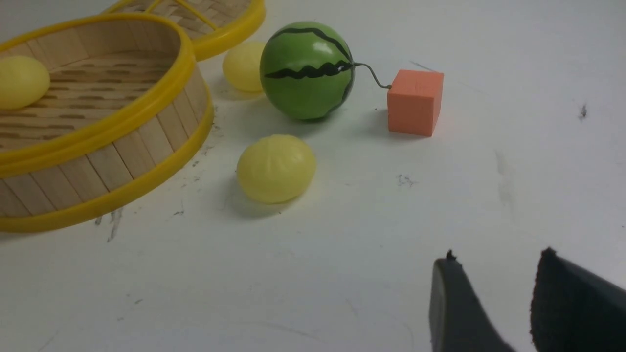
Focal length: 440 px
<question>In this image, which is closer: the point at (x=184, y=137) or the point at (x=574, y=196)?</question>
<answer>point at (x=574, y=196)</answer>
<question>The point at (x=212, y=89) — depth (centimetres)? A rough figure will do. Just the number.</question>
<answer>44</answer>
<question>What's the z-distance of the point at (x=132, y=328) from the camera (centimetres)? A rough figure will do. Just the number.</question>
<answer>26</answer>
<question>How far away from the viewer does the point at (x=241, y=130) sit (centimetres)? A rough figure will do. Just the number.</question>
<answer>39</answer>
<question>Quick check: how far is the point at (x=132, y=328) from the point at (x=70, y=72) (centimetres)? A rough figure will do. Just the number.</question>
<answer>30</answer>
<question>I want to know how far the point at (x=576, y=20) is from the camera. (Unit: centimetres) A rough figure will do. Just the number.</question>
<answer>42</answer>
